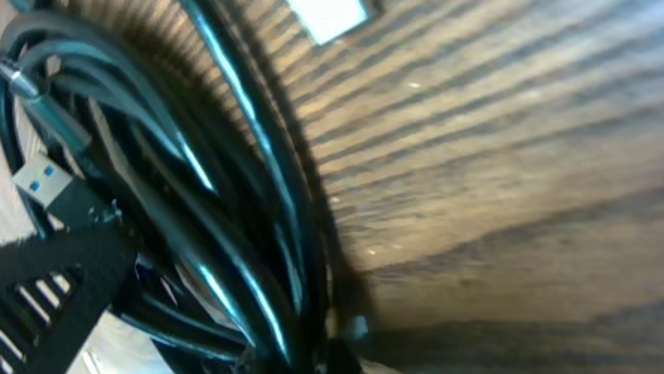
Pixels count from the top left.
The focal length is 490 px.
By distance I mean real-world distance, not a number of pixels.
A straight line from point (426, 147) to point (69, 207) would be 0.120 metres long.
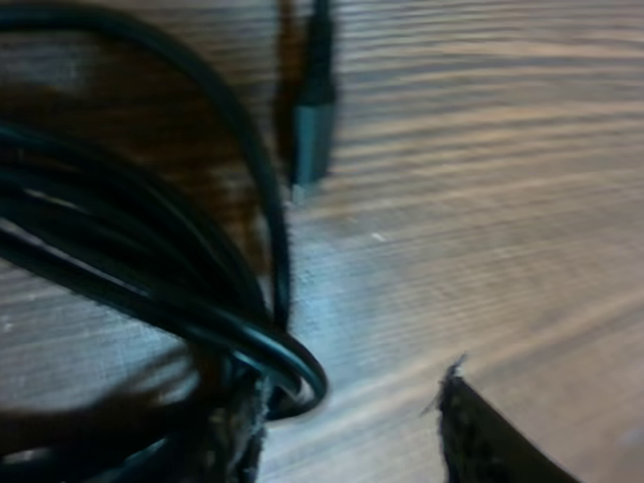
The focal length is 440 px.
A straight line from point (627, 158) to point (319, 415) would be 0.132 metres long.
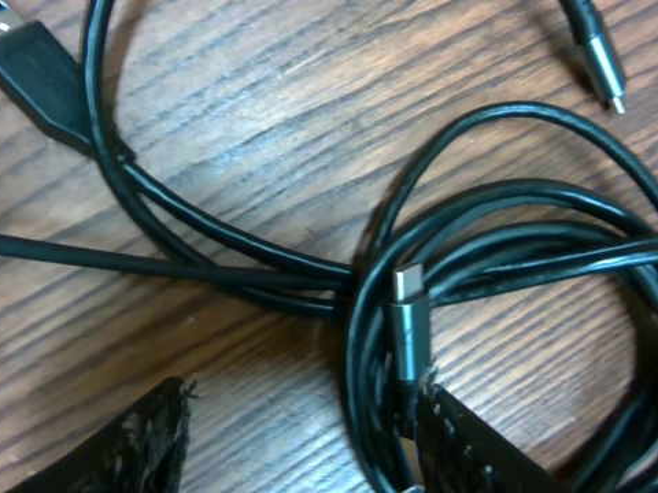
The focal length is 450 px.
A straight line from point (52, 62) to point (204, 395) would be 0.090 metres long.
